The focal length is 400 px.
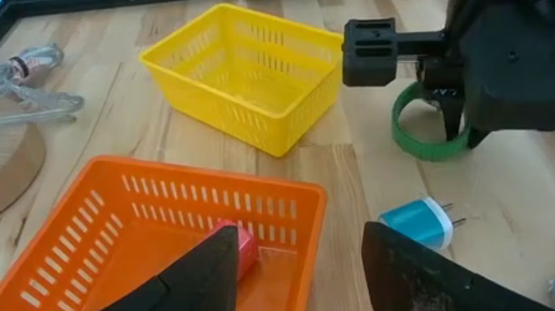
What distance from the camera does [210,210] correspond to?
0.846 feet

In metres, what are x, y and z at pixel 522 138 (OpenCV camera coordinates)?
(0.192, -0.013, 0.319)

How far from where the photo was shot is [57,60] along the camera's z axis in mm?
449

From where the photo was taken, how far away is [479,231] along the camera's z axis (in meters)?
0.264

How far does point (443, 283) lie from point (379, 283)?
0.024 m

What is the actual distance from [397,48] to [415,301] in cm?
20.9

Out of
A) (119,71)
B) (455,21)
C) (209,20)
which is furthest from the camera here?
(119,71)

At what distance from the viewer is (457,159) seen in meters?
0.309

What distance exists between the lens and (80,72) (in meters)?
0.436

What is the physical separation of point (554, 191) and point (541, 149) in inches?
1.66

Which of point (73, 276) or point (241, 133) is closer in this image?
point (73, 276)

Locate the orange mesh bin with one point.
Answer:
[117,240]

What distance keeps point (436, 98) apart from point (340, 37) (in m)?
0.103

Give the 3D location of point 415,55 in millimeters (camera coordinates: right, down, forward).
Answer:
(89, -65, 264)

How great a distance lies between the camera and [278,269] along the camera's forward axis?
0.252 metres

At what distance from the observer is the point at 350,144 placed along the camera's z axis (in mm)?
328

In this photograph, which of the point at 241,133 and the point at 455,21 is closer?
the point at 455,21

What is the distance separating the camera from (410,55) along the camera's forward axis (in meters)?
0.263
